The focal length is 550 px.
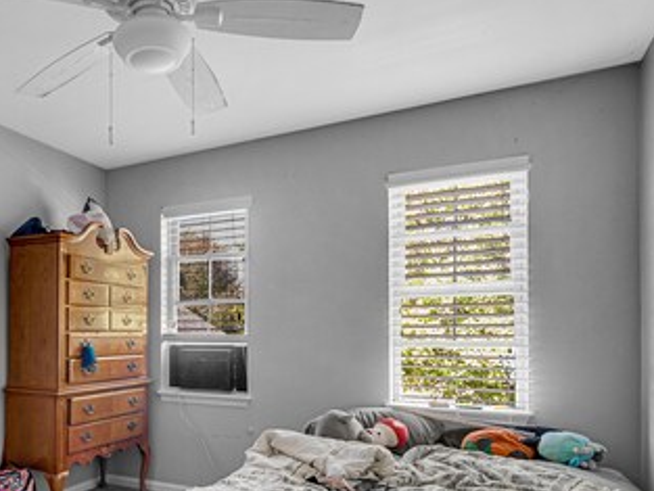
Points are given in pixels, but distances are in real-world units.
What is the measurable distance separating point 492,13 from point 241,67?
1.16 m

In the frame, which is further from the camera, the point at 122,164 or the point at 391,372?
the point at 122,164

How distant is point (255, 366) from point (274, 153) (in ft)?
5.02

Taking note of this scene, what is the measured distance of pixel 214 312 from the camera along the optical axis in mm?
4095

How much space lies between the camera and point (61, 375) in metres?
3.08

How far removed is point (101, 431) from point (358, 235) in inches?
85.2

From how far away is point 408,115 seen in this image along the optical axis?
382 cm

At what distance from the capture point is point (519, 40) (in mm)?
3099

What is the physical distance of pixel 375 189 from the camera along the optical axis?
3.80m

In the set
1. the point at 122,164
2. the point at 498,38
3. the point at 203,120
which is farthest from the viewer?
the point at 122,164

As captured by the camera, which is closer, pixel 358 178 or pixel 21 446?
pixel 21 446

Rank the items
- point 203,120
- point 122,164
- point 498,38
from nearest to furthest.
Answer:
point 498,38
point 203,120
point 122,164

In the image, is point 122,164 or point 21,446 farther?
point 122,164

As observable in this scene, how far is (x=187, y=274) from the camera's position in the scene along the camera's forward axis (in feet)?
13.9

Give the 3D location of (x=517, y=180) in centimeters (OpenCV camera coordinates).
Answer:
(103, -34, 361)

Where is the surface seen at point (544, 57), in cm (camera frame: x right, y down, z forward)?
(104, -93, 331)

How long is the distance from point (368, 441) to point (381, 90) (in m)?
2.00

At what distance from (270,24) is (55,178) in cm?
267

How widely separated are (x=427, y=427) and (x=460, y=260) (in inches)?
40.2

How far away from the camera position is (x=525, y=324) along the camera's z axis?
11.3 ft

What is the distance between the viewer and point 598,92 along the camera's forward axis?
3.52m

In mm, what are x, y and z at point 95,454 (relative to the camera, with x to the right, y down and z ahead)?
(-1529, 1387, 3279)

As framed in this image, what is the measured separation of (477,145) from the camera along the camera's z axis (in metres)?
3.66
